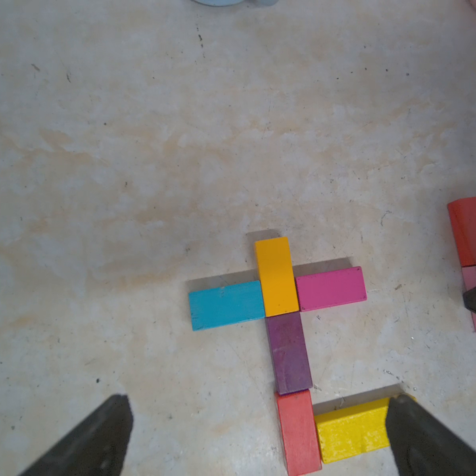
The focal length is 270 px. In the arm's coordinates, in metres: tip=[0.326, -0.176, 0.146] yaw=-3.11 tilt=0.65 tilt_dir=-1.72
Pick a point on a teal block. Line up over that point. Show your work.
Teal block: pixel (230, 304)
Where the gripper would land: (228, 340)
Offset right in the picture ≈ 0.000 m
Offset up in the picture ≈ 0.028 m
Picture right, in the arm's axes = (cos(yaw), sin(yaw)) = (cos(-3.11), sin(-3.11)) = (-1.000, -0.032)
Picture up, in the arm's axes = (-sin(yaw), cos(yaw)) = (0.032, -1.000)
Move = offset right · picture right + offset up · picture up = 0.000 · (-1.000, -0.032) + 0.028 · (0.032, -1.000) = (0.001, -0.028) m
Target = tip + move = (0.326, -0.176) + (0.001, -0.028) = (0.327, -0.204) m
Length of the move = √(0.001² + (-0.028)²) = 0.028 m
Lined up before moving (within 0.02 m)? 0.028 ≥ 0.02, so no
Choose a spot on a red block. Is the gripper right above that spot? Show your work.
Red block: pixel (296, 409)
Where the gripper would land: (228, 340)
Offset right in the picture ≈ 0.053 m
Offset up in the picture ≈ -0.048 m
Picture right, in the arm's axes = (cos(yaw), sin(yaw)) = (cos(-3.11), sin(-3.11)) = (-1.000, -0.032)
Picture up, in the arm's axes = (-sin(yaw), cos(yaw)) = (0.032, -1.000)
Move = offset right · picture right + offset up · picture up = 0.053 · (-1.000, -0.032) + (-0.048) · (0.032, -1.000) = (-0.055, 0.046) m
Target = tip + move = (0.326, -0.176) + (-0.055, 0.046) = (0.271, -0.130) m
Length of the move = √((-0.055)² + 0.046²) = 0.072 m
Lined up (within 0.02 m)? 0.072 ≥ 0.02, so no
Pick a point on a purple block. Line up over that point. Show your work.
Purple block: pixel (283, 326)
Where the gripper would land: (228, 340)
Offset right in the picture ≈ 0.043 m
Offset up in the picture ≈ 0.012 m
Picture right, in the arm's axes = (cos(yaw), sin(yaw)) = (cos(-3.11), sin(-3.11)) = (-1.000, -0.032)
Picture up, in the arm's axes = (-sin(yaw), cos(yaw)) = (0.032, -1.000)
Move = offset right · picture right + offset up · picture up = 0.043 · (-1.000, -0.032) + 0.012 · (0.032, -1.000) = (-0.043, -0.013) m
Target = tip + move = (0.326, -0.176) + (-0.043, -0.013) = (0.283, -0.189) m
Length of the move = √((-0.043)² + (-0.013)²) = 0.045 m
Lined up before moving (within 0.02 m)? 0.045 ≥ 0.02, so no
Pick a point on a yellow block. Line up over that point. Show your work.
Yellow block: pixel (272, 250)
Where the gripper would land: (228, 340)
Offset right in the picture ≈ 0.035 m
Offset up in the picture ≈ 0.070 m
Picture right, in the arm's axes = (cos(yaw), sin(yaw)) = (cos(-3.11), sin(-3.11)) = (-1.000, -0.032)
Picture up, in the arm's axes = (-sin(yaw), cos(yaw)) = (0.032, -1.000)
Move = offset right · picture right + offset up · picture up = 0.035 · (-1.000, -0.032) + 0.070 · (0.032, -1.000) = (-0.033, -0.071) m
Target = tip + move = (0.326, -0.176) + (-0.033, -0.071) = (0.293, -0.247) m
Length of the move = √((-0.033)² + (-0.071)²) = 0.078 m
Lined up before moving (within 0.02 m)? 0.078 ≥ 0.02, so no
